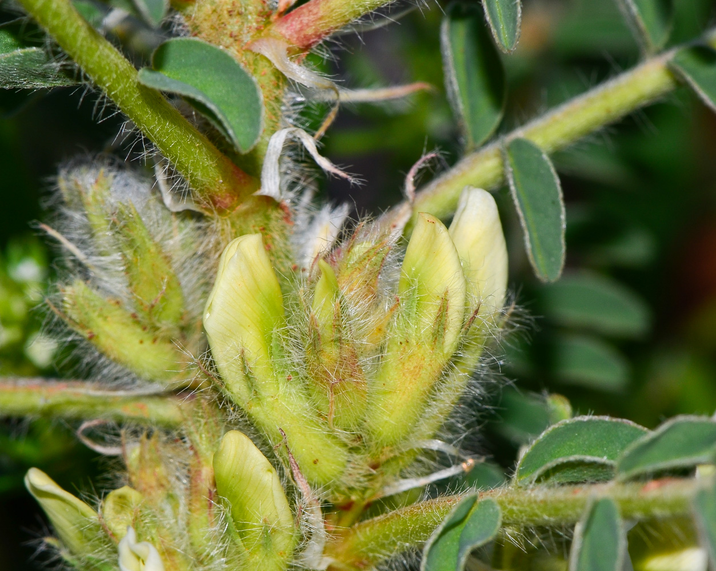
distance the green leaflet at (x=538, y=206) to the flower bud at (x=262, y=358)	0.03 metres
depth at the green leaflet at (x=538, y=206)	0.12 metres
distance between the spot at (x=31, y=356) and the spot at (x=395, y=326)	0.06 metres
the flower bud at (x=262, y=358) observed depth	0.10 metres
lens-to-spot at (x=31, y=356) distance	0.14 metres
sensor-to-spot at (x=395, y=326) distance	0.11 metres
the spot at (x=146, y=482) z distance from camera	0.11 metres
